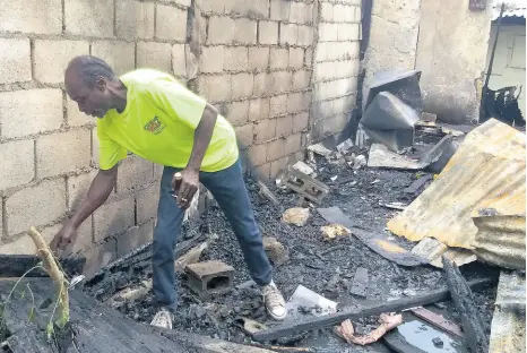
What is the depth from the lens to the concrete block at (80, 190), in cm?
368.8
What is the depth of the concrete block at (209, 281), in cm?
398.4
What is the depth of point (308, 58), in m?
7.172
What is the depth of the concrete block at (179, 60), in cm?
456.8
